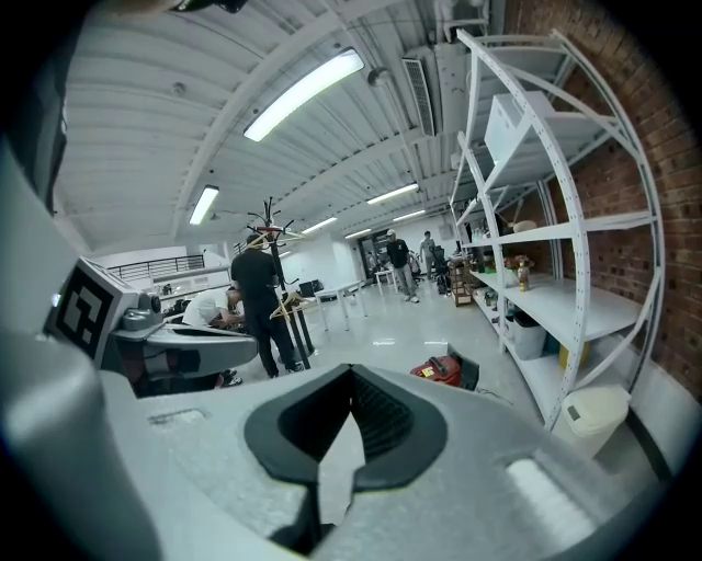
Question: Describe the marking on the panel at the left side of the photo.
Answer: Black-and-white square marker pattern

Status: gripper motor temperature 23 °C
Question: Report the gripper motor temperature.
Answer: 23 °C

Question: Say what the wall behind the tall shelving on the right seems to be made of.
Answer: Brick

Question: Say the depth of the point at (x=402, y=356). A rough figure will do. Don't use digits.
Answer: One hundred sixty-four centimetres.

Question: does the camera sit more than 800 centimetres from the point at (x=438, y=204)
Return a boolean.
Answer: False

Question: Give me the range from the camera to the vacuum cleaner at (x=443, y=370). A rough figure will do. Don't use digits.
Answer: Sixty-nine centimetres.

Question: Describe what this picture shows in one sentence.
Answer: A fisheye view past a gripper shows a bright workshop-like room with white shelving on the right, several people, tables, a coat rack and a red machine on the floor.

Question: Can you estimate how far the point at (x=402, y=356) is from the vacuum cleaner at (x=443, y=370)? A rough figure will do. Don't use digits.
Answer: One hundred two centimetres.

